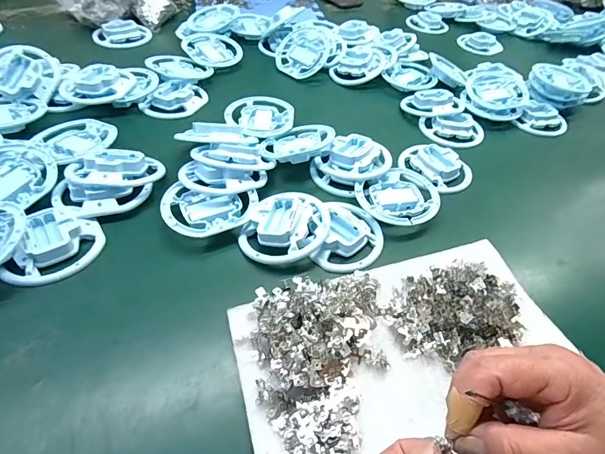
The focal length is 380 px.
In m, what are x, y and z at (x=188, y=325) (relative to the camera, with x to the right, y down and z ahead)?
(-0.105, 0.092, 0.358)

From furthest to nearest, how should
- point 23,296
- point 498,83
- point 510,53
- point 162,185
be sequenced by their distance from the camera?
point 510,53
point 498,83
point 162,185
point 23,296

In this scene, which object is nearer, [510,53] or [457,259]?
[457,259]

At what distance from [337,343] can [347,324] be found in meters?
0.021

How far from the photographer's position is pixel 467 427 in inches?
7.85

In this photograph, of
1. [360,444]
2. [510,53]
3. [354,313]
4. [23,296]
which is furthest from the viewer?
[510,53]

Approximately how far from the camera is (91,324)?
0.356 metres

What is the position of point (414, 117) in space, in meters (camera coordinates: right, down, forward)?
(0.193, -0.188, 0.634)

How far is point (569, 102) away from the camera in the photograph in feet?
2.245

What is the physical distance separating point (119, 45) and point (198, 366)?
70.8cm

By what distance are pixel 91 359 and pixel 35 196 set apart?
0.733ft

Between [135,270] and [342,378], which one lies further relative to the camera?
[135,270]

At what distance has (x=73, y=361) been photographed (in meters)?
0.333

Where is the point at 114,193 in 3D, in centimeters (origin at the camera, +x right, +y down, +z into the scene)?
(-21.5, -3.9, 44.8)

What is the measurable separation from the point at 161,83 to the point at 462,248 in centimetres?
52.7

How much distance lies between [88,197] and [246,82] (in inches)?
15.01

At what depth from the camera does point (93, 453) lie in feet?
0.953

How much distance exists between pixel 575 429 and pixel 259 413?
0.213 meters

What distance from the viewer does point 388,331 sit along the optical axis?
350mm

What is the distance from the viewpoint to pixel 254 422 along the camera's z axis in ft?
0.969

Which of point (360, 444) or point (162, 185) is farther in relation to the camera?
point (162, 185)

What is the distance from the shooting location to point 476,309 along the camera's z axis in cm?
34.8

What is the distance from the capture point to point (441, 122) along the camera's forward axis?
61.0 centimetres
